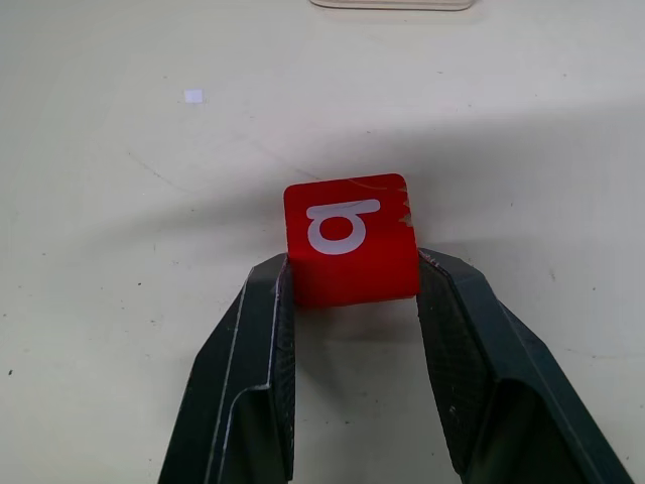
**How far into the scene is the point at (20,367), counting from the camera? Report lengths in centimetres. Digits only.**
10.1

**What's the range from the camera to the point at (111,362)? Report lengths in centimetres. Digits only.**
10.3

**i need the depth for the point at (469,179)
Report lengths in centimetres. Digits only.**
11.9

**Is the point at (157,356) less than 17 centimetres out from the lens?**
yes

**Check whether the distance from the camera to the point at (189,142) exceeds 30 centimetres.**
no

